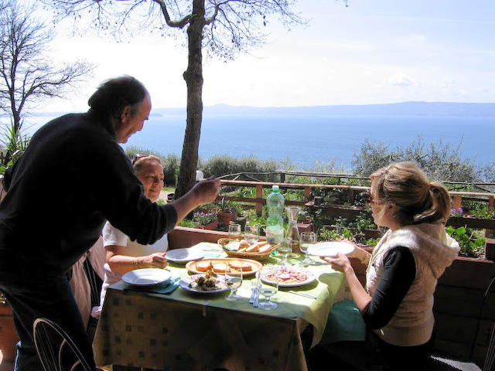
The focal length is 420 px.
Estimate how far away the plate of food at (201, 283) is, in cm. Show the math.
Edge pixels: (179, 284), (226, 284)
Real size ≈ 20.1 cm
Size in the image = 226 − 179 = 47 px
Depth = focal length × real size ÷ size in the image = 420 × 20.1 ÷ 47 = 179.6 cm
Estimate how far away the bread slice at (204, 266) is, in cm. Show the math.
Edge pixels: (195, 266), (211, 266)
Real size ≈ 7.7 cm
Size in the image = 211 − 195 = 16 px
Depth = focal length × real size ÷ size in the image = 420 × 7.7 ÷ 16 = 202.1 cm
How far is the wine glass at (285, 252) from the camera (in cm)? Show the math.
Edge pixels: (285, 237), (285, 265)
Real size ≈ 15.1 cm
Size in the image = 265 − 237 = 28 px
Depth = focal length × real size ÷ size in the image = 420 × 15.1 ÷ 28 = 226.5 cm
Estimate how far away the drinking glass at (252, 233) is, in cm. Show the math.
Edge pixels: (250, 223), (250, 244)
Real size ≈ 12.3 cm
Size in the image = 244 − 223 = 21 px
Depth = focal length × real size ÷ size in the image = 420 × 12.3 ÷ 21 = 246.0 cm
